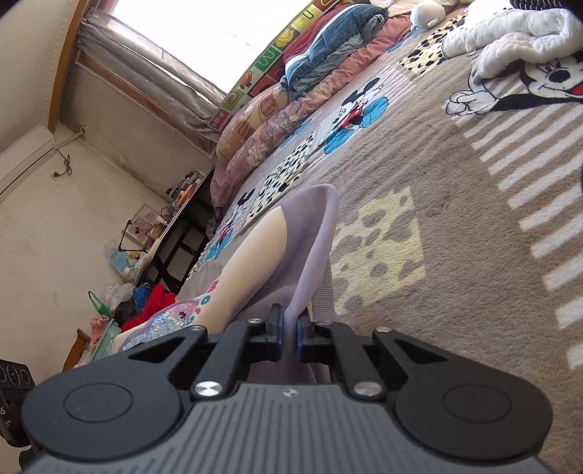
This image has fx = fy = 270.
Operator: How far from the camera would you say the spot at pixel <504, 114> is? I need it in cm.
Robot: 17.9 centimetres
Operator: From where this photo was taken, how far away is the spot at pixel <515, 308>? I need it in cm.
Robot: 10.9 centimetres
Operator: Depth estimate for the spot at pixel <305, 85>, please. I need it in cm.
Robot: 100.8 centimetres
Operator: How far is the spot at pixel <217, 221> from where the picture was taken? I need it in cm.
Robot: 178.0 centimetres
Operator: distance from camera to the spot at pixel <148, 228>? I need it in cm.
Robot: 201.9 centimetres
Operator: Which is the more distant of the spot at pixel <316, 22> and the spot at pixel <283, 194>?
Robot: The spot at pixel <316, 22>
Operator: How distant is the spot at pixel <515, 308> from the spot at pixel <316, 22>? I need it in cm.
Robot: 153.6 centimetres
